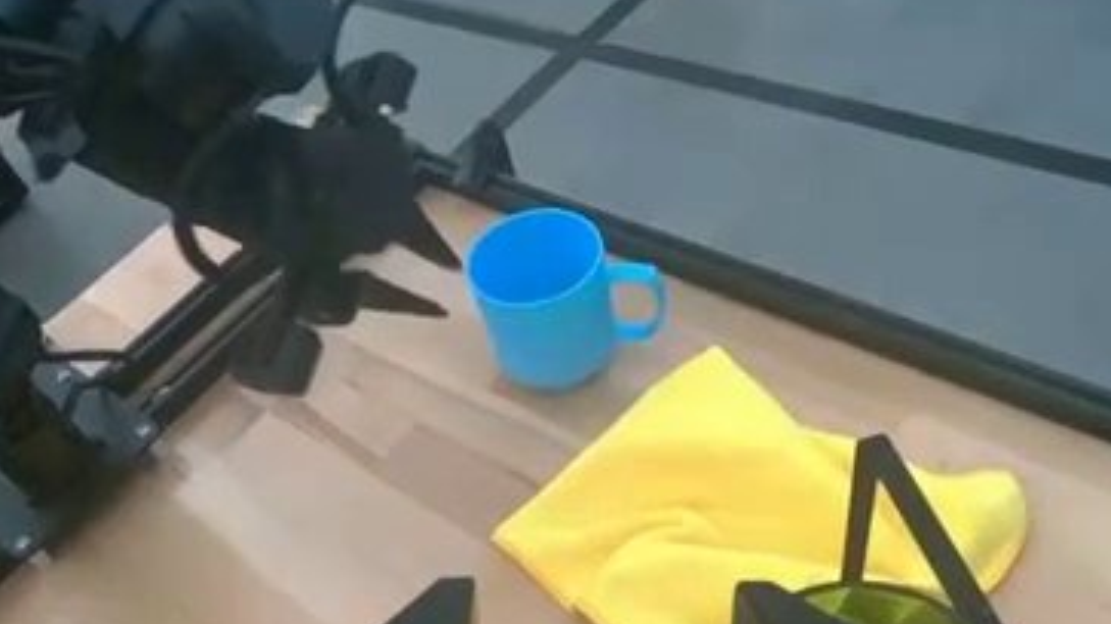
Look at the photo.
For my lab report, what is the width of the blue mug?
Answer: 88 millimeters
How long would a straight line from the handle seen at (628, 334) to the blue mug seen at (540, 270) be?
Answer: 77 millimeters
Camera-to-yellow cloth range?
Answer: 573 millimeters
